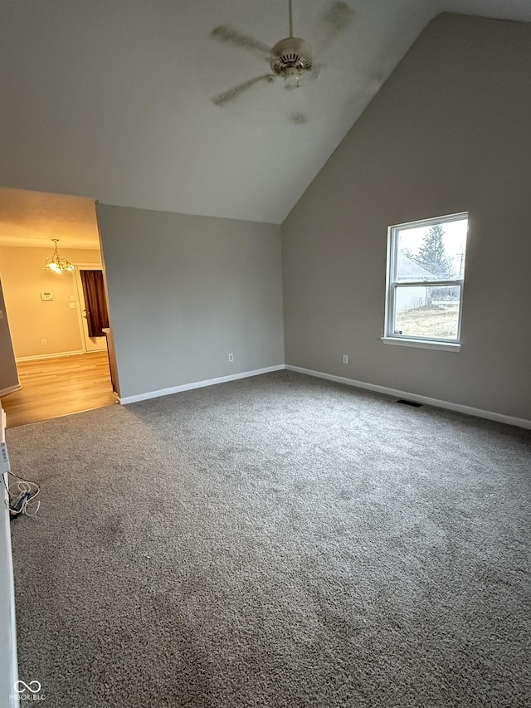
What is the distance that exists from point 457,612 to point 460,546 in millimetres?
412

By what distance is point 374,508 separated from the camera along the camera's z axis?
79.5 inches

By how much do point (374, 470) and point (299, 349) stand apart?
3038 mm

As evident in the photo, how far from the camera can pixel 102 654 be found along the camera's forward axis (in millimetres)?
1232

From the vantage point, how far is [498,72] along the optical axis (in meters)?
2.79

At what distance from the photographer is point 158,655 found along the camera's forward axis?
1.23 metres

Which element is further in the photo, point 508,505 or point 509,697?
point 508,505

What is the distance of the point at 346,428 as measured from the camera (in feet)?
10.5

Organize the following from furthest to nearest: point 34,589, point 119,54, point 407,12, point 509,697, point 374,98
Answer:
1. point 374,98
2. point 407,12
3. point 119,54
4. point 34,589
5. point 509,697

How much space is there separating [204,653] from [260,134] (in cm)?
422

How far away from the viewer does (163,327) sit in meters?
4.36

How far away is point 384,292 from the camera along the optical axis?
4.02m

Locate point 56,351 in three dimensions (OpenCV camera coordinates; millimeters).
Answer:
(-4602, -55, 7398)

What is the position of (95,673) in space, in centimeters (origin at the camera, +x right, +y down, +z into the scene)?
(-59, 111, 117)

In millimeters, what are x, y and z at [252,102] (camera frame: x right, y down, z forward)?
(-123, -2414, 3221)

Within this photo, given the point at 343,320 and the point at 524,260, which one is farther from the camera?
the point at 343,320

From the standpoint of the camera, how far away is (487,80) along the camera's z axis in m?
2.86

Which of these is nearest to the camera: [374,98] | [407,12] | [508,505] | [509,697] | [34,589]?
[509,697]

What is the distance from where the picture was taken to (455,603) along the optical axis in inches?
55.1

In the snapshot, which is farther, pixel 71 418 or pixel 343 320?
pixel 343 320

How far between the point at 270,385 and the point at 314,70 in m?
3.41

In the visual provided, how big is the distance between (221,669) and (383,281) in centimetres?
379

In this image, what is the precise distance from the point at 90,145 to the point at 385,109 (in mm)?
3054
